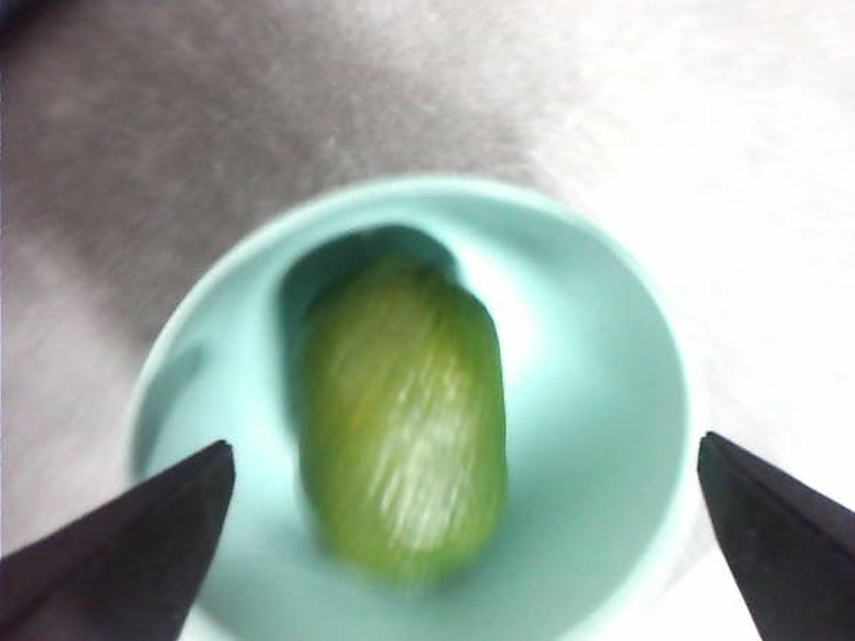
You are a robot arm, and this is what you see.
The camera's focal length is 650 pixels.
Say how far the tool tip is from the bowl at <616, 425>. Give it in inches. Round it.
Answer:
Approx. 2 inches
